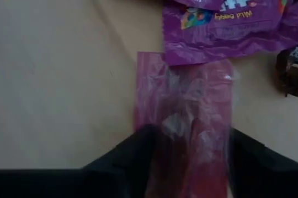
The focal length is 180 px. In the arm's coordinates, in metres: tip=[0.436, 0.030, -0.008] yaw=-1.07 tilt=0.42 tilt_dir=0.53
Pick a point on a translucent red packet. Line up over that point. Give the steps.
Translucent red packet: at (187, 112)
Going straight down, the gripper lands at: (181, 130)
Gap right in the picture ≈ 0.002 m
Gap up in the picture ≈ 0.012 m
Picture right, in the arm's axes = (cos(yaw), sin(yaw)) = (cos(-1.07), sin(-1.07)) = (0.480, -0.877)
Picture up, in the arm's axes = (-sin(yaw), cos(yaw)) = (0.877, 0.480)
Move = gap right · picture right + gap up · picture up = 0.002 · (0.480, -0.877) + 0.012 · (0.877, 0.480) = (0.011, 0.004) m
New position = tip + move = (0.436, 0.030) + (0.011, 0.004) = (0.447, 0.034) m
Distance to move = √(0.011² + 0.004²) = 0.012 m
Already lined up (within 0.02 m)? 0.012 < 0.02, so yes
